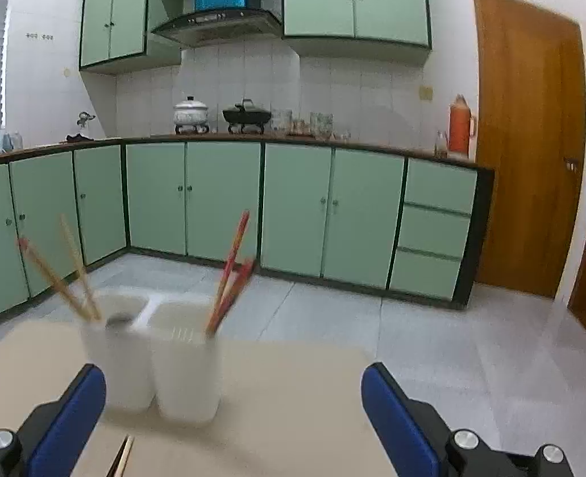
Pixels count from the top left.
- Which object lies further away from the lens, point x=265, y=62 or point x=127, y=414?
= point x=265, y=62
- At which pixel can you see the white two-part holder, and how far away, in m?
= x=153, y=365, 0.30 m
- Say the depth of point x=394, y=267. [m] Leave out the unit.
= 1.78
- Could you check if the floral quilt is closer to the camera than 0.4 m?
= not in the image
